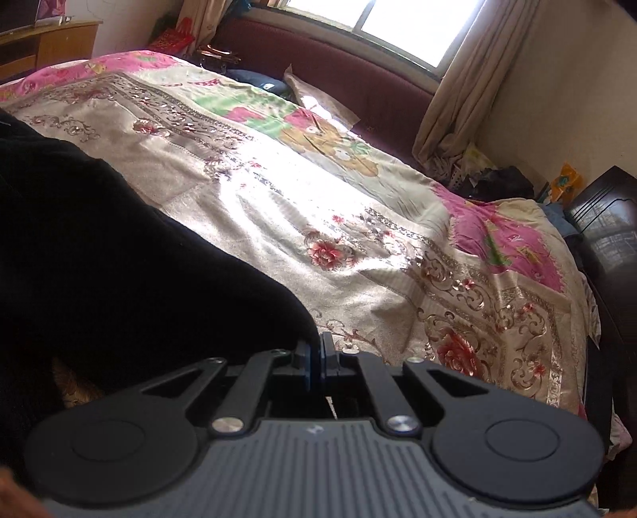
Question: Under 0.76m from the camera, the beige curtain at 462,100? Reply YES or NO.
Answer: NO

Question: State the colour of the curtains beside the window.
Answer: The curtains are beige.

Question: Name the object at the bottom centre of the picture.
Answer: It is a grey and black mechanical gripper.

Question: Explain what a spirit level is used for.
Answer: A spirit level is used to check whether a surface is perfectly horizontal or vertical.

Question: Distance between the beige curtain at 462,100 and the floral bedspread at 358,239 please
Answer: 1.63m

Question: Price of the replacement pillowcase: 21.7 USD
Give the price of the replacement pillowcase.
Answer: 21.7 USD

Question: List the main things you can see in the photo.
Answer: There is a bed with a floral cover, a window with curtains, black fabric, a wooden cabinet and a grey and black gripper.

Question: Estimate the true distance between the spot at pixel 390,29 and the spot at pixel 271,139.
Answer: 1.76m

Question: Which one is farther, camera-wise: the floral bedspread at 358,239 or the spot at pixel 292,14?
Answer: the spot at pixel 292,14

